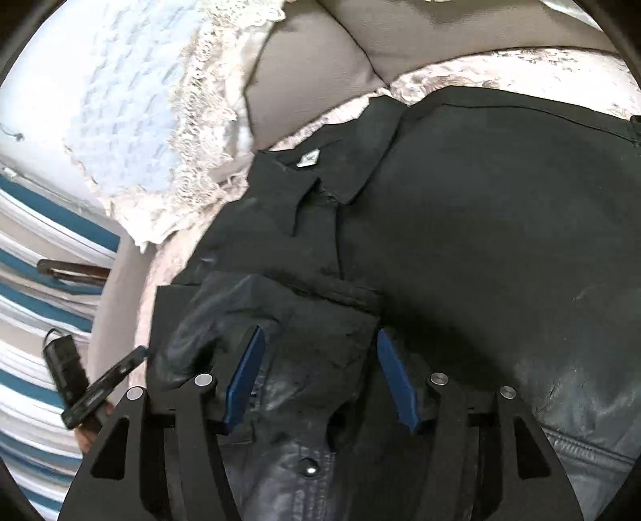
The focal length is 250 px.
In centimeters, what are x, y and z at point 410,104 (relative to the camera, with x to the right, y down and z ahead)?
(9.7, -17.4, 20.6)

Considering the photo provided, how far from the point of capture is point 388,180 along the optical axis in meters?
0.178

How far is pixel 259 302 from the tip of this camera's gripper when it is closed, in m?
0.070

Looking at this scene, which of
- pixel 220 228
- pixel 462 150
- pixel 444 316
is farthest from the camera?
pixel 220 228

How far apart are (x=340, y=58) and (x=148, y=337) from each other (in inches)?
24.36

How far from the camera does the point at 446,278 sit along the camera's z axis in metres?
0.128

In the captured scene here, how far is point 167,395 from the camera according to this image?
0.216ft

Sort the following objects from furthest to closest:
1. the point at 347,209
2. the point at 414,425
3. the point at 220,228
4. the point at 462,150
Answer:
the point at 220,228
the point at 347,209
the point at 462,150
the point at 414,425

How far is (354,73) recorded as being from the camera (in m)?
0.248

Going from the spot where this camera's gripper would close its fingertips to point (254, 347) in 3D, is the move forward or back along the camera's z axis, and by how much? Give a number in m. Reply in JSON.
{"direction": "back", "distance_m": 0.028}

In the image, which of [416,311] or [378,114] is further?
[378,114]

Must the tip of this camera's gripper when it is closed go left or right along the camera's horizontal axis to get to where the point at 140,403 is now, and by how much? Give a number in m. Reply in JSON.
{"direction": "left", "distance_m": 0.058}

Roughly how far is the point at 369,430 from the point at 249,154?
1.210 ft

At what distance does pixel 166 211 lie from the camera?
44.0 centimetres

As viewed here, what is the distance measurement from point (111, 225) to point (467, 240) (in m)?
1.614

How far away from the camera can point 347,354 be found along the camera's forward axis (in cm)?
14.1

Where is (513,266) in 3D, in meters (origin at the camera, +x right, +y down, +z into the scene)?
(0.106, -0.001, 0.103)

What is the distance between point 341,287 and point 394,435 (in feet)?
0.343

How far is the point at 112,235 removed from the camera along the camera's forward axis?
1.015 m

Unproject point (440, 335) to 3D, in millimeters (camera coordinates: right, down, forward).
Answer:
(66, 36, 118)

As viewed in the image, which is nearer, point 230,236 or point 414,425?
point 414,425

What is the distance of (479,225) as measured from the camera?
124 mm

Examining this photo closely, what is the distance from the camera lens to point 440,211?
14.4 centimetres

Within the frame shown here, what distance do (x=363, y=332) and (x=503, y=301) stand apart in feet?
0.274

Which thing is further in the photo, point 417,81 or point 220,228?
point 220,228

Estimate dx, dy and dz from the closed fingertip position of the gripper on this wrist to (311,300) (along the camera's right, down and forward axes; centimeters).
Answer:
(-0.5, -1.5, 3.7)

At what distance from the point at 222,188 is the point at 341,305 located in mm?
317
